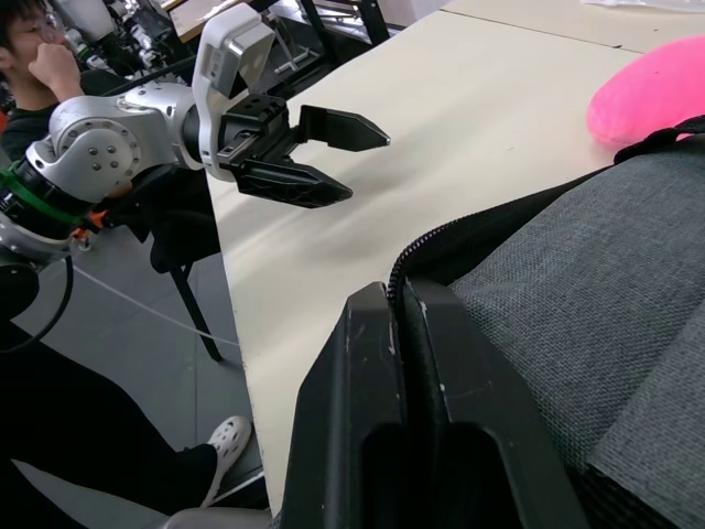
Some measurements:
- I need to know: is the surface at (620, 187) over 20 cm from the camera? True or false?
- false
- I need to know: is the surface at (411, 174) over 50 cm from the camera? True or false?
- false
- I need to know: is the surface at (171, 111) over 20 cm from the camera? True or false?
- true
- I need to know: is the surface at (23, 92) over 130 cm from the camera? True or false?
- false
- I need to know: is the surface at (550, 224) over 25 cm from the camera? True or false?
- false
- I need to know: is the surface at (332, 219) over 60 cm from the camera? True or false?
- false
